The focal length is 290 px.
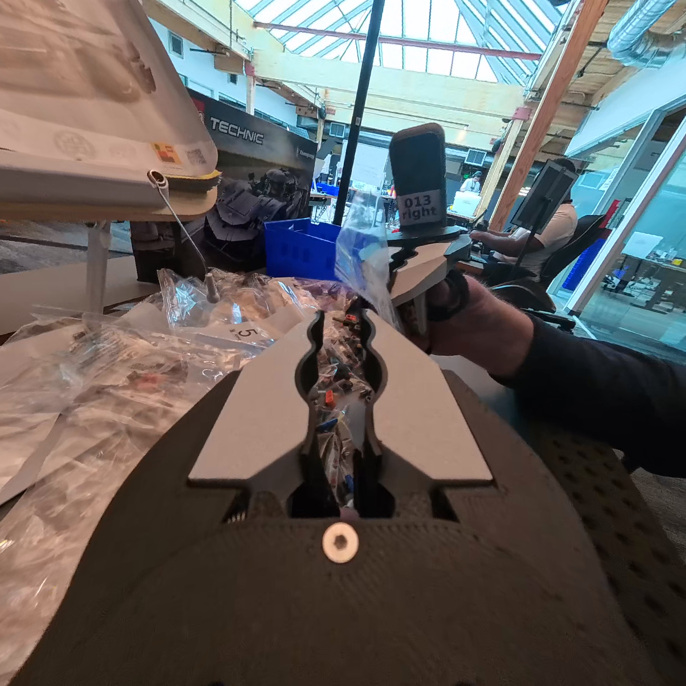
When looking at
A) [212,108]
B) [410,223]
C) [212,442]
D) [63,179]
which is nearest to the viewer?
[212,442]

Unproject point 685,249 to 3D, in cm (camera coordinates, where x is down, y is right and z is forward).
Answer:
(-107.0, 391.0, 328.3)

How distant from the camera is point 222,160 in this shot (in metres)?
0.440

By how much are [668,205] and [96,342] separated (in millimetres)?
5138

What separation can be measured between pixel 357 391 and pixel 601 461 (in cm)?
24.9

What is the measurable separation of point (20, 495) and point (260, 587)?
0.758 ft

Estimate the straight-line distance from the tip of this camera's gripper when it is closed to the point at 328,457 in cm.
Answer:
13.1

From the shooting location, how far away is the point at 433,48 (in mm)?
4970

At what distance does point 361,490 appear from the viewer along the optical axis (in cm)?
21.2

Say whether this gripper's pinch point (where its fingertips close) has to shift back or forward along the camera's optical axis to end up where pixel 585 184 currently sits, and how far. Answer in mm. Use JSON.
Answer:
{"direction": "forward", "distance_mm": 4085}

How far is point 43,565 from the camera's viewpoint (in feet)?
0.482

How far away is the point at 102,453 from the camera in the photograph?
202 mm

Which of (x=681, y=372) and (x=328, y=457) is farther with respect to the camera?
(x=681, y=372)

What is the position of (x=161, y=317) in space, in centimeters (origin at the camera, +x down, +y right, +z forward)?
(-2.7, -19.8, 31.4)

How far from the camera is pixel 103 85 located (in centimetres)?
19.8

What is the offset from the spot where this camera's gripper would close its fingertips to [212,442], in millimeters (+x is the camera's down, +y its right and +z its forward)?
(40, -32, -81)

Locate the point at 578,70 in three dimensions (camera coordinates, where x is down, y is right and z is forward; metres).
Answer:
(-3.983, 3.440, 4.208)

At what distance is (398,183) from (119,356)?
0.299 m

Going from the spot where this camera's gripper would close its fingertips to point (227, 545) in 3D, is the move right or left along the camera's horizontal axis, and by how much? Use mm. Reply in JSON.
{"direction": "left", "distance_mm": 20}

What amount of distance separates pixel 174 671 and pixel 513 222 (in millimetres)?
1944

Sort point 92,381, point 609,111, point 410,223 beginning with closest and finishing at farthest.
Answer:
1. point 92,381
2. point 410,223
3. point 609,111

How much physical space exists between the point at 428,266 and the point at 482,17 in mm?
6628

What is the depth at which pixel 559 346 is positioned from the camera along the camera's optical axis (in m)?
0.305

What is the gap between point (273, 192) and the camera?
57.3 centimetres

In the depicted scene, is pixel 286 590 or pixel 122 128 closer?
pixel 286 590

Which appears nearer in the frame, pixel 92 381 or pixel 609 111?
pixel 92 381

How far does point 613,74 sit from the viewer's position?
13.452 ft
